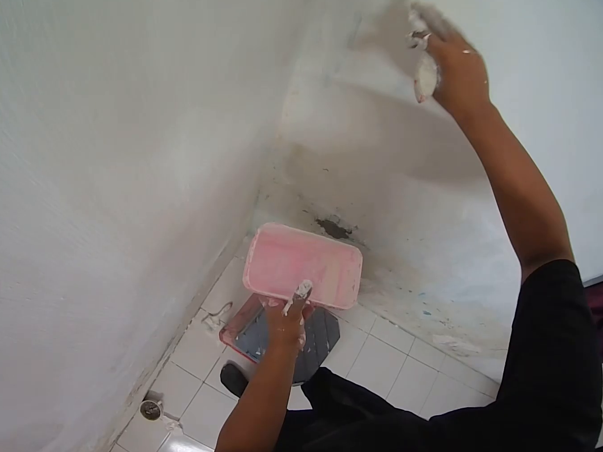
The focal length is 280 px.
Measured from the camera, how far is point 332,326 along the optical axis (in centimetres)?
86.3

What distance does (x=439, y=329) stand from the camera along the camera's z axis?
3.853ft

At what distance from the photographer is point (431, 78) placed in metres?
0.228

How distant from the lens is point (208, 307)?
1.172 metres

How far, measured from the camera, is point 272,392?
1.145 feet

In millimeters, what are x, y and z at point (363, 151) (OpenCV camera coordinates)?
(137, -159, 571)

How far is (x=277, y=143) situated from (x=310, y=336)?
1.927ft

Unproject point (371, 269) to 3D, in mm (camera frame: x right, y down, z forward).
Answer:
(270, 163, 1019)

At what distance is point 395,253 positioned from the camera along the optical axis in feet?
2.752

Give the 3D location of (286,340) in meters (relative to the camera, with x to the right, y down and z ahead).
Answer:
(-0.018, 0.167, 0.380)

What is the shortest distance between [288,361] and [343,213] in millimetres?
504

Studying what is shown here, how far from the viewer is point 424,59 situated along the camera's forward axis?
0.744 ft

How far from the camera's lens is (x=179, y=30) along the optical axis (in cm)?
27.2

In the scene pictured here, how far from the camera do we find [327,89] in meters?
0.477
